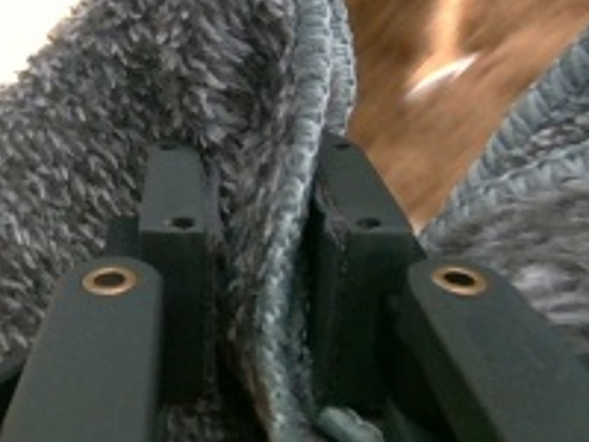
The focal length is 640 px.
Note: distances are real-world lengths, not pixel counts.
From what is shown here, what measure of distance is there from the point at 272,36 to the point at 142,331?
0.055 meters

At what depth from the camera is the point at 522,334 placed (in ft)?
0.229

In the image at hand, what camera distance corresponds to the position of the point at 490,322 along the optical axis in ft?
0.232

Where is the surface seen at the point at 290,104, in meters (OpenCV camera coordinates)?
(-0.001, -0.018, 0.097)

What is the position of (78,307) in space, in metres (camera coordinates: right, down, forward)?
(-0.024, 0.010, 0.068)

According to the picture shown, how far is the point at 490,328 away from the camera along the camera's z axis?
0.070m

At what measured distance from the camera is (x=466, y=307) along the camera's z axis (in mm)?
73

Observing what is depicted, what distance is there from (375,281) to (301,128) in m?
0.026

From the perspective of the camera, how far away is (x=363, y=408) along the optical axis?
90 mm

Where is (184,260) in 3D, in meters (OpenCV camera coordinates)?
(-0.014, 0.005, 0.082)

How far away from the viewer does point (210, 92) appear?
0.103 m

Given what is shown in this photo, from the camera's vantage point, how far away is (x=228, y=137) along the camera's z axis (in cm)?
10.2

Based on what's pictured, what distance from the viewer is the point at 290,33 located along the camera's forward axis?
99 millimetres

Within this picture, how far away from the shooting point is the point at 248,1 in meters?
0.102
